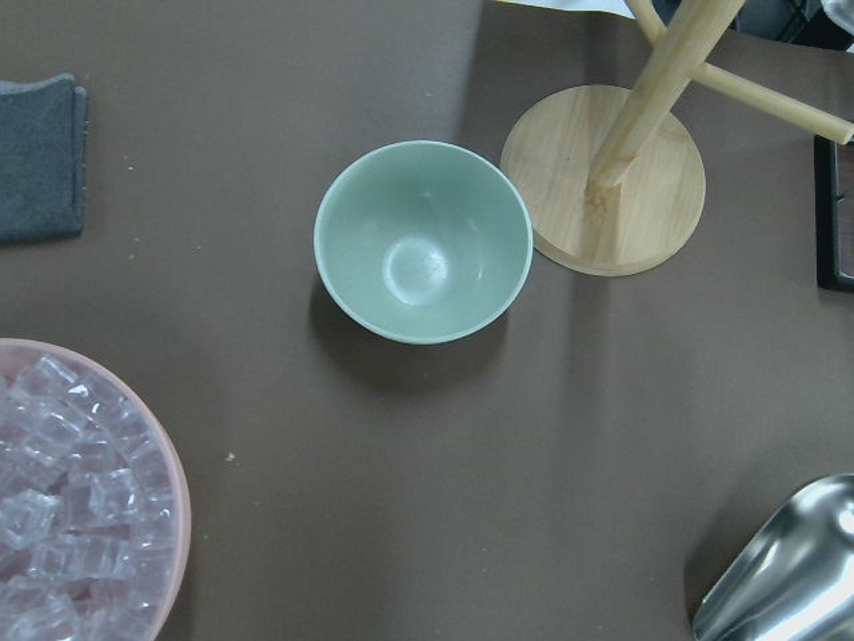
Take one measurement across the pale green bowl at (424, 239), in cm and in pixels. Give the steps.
Real size: about 13.3 cm
Opposite edges: (314, 241), (531, 241)
Size in the image = 531 - 314 = 217 px
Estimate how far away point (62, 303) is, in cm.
41.5
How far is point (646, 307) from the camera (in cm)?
43.1
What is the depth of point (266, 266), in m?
0.428
